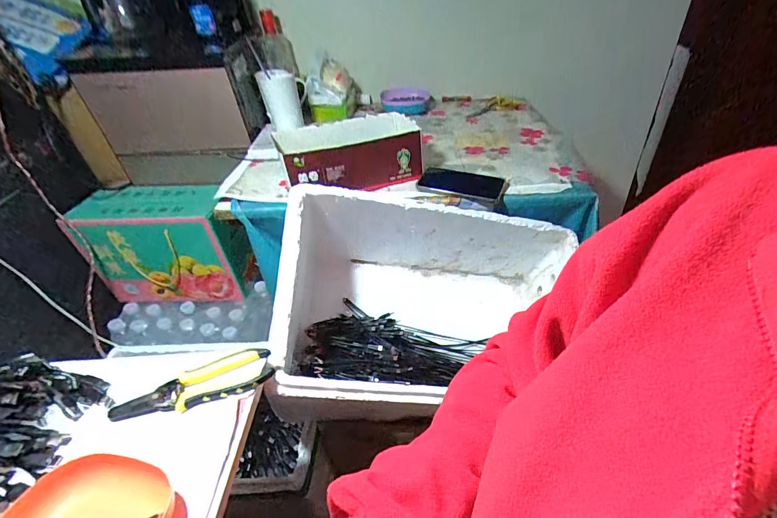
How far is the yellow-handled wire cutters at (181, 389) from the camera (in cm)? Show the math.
Edge pixels: (108, 416), (269, 362)
Actual size ≈ 19.5 cm
Size in the image = sqrt((269 - 108)^2 + (416 - 362)^2) = 170 px
Focal length ≈ 390 px
Depth = focal length * actual size / size in the image = 390 * 19.5 / 170 = 44.7 cm
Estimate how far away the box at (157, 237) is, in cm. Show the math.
Edge pixels: (65, 236), (246, 233)
Actual size ≈ 44.2 cm
Size in the image = sqrt((246 - 65)^2 + (236 - 233)^2) = 181 px
Depth = focal length * actual size / size in the image = 390 * 44.2 / 181 = 95.2 cm
